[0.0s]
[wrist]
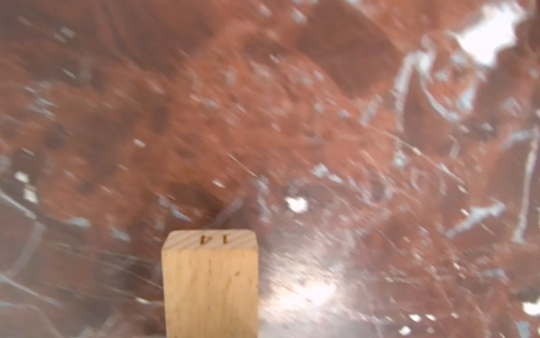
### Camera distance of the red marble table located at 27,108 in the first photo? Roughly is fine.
3 inches.

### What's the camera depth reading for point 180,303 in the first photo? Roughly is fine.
3 inches.

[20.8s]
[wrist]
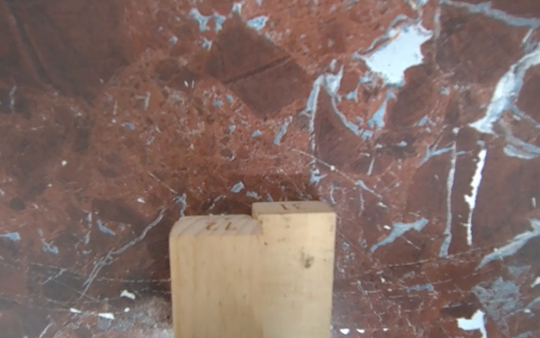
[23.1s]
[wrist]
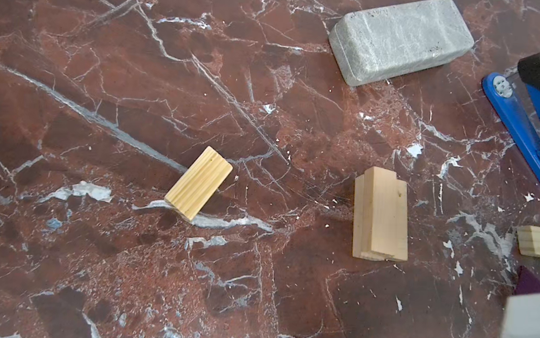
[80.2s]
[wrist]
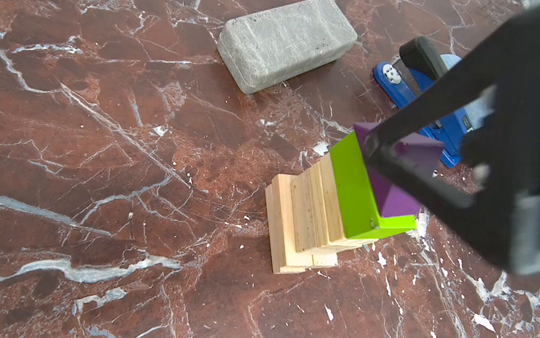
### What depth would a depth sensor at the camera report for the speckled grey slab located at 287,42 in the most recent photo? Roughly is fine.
13 inches.

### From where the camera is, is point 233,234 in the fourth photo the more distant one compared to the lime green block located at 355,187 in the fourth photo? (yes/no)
Yes.

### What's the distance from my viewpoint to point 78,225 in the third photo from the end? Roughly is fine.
4 inches.

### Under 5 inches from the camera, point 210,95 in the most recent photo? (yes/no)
No.

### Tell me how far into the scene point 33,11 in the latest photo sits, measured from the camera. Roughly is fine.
10 inches.

